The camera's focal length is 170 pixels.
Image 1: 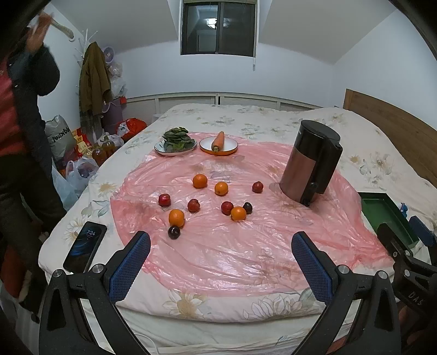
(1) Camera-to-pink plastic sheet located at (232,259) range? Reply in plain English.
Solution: From where the picture was taken, the pink plastic sheet located at (232,259) is about 30.7 centimetres away.
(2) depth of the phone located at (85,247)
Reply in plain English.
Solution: From where the picture was taken, the phone located at (85,247) is about 29.2 centimetres away.
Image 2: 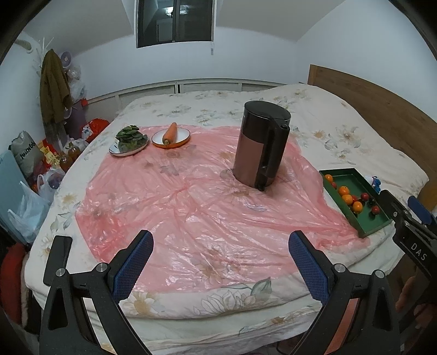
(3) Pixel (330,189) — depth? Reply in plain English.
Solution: Seen from the camera, pixel (330,189) lies at a depth of 48.6 centimetres.
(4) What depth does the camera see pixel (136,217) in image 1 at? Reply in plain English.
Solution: The camera sees pixel (136,217) in image 1 at a depth of 39.0 centimetres.
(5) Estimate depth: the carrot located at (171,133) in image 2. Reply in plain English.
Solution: The distance from the camera to the carrot located at (171,133) in image 2 is 66.9 centimetres.
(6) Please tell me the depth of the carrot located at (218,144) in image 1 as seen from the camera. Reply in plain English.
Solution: The camera is separated from the carrot located at (218,144) in image 1 by 68.1 centimetres.
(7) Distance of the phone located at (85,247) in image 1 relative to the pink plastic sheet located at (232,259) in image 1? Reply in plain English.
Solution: The vector from the pink plastic sheet located at (232,259) in image 1 to the phone located at (85,247) in image 1 has a length of 35.9 centimetres.
